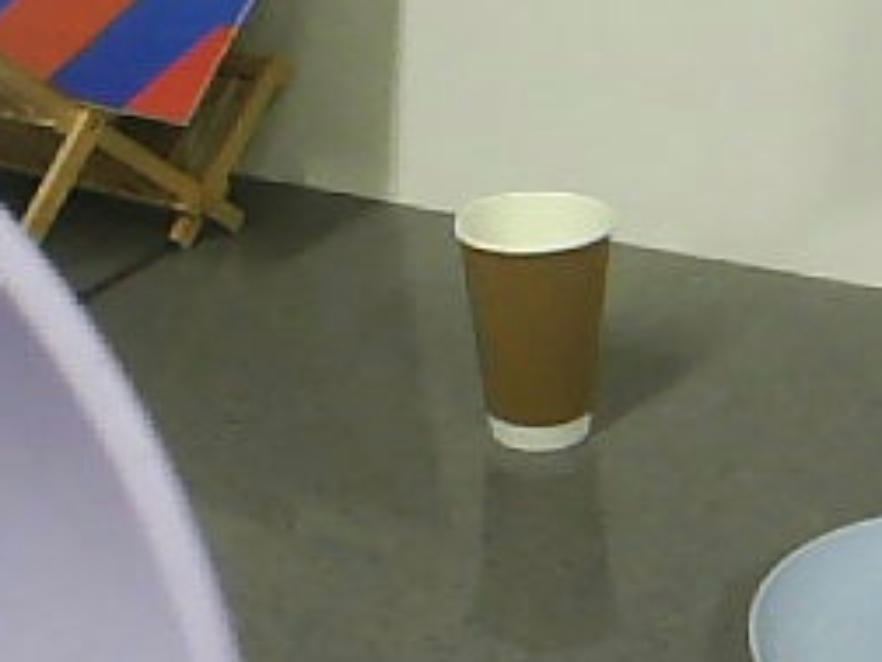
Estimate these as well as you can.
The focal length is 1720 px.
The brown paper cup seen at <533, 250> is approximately 6.9 cm in width.
